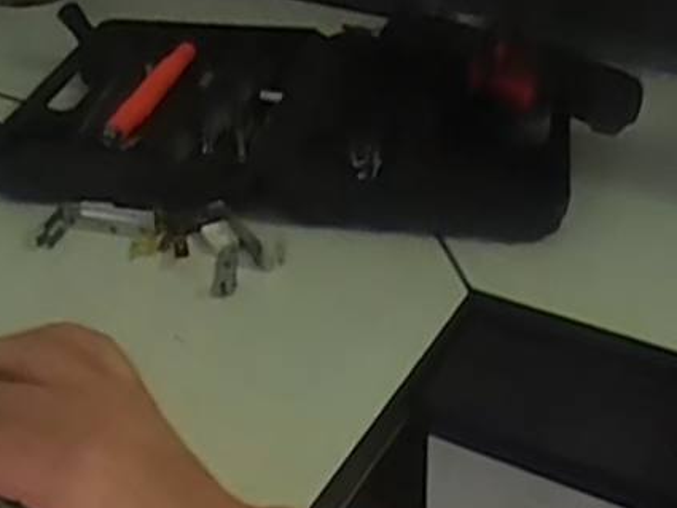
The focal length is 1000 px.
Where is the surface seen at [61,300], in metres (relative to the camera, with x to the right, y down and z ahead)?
(-0.140, 0.023, 0.510)

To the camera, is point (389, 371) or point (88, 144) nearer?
point (389, 371)

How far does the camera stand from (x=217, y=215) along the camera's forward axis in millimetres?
547

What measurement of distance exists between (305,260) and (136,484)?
0.23 meters

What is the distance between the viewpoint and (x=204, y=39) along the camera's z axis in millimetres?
704

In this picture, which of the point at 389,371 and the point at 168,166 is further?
the point at 168,166

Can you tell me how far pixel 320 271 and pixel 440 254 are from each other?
64 millimetres

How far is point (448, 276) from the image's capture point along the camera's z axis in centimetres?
51.6

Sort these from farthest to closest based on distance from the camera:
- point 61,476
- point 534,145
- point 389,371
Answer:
1. point 534,145
2. point 389,371
3. point 61,476

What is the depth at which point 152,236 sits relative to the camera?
0.55 m

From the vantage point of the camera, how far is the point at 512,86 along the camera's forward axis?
57.3 cm

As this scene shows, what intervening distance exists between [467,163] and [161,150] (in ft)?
0.60

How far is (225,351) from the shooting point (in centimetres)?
49.1

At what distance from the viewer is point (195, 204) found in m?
0.56

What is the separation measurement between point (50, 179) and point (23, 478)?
30.2 centimetres

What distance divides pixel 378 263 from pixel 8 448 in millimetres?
253

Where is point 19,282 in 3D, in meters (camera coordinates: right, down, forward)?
(-0.164, 0.015, 0.518)

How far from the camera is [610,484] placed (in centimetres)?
56.8

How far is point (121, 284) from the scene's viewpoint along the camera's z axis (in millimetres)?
524

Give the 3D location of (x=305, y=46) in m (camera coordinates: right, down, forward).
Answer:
(-0.023, -0.142, 0.679)

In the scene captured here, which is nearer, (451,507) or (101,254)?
(101,254)

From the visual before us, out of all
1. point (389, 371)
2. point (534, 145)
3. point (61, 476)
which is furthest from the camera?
point (534, 145)

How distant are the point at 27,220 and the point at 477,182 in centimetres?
24.9
